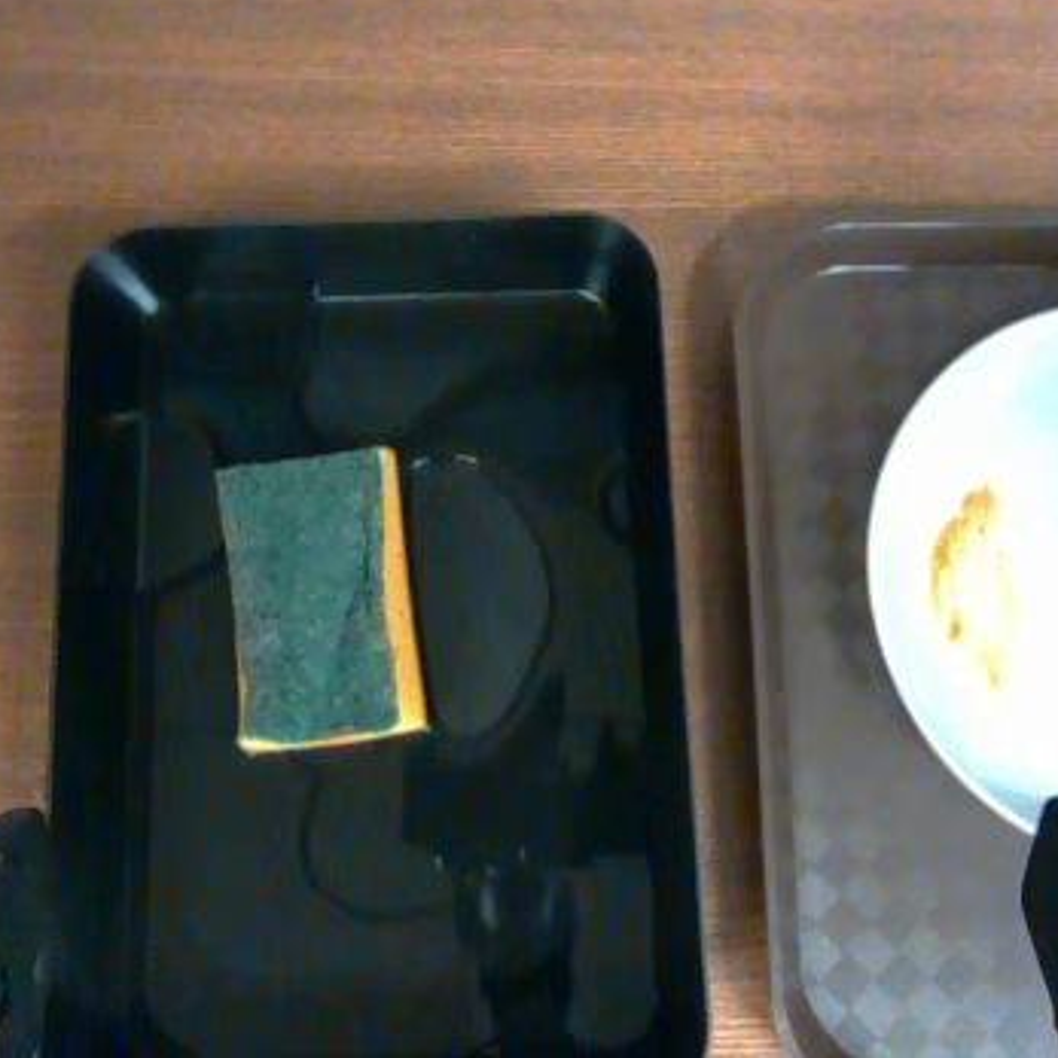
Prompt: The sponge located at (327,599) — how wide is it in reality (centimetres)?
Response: The sponge located at (327,599) has a width of 5.4 centimetres.

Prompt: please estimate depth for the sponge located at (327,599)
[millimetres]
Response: Looking through the camera, the sponge located at (327,599) is about 306 millimetres away.

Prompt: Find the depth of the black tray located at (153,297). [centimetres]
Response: In camera coordinates, the black tray located at (153,297) has a depth of 34.5 centimetres.

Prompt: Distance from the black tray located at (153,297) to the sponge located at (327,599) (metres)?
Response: The distance from the sponge located at (327,599) to the black tray located at (153,297) is 0.130 metres.

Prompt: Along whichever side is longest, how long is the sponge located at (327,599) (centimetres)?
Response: The true length of the sponge located at (327,599), not its pixel size, is 9.0 centimetres.

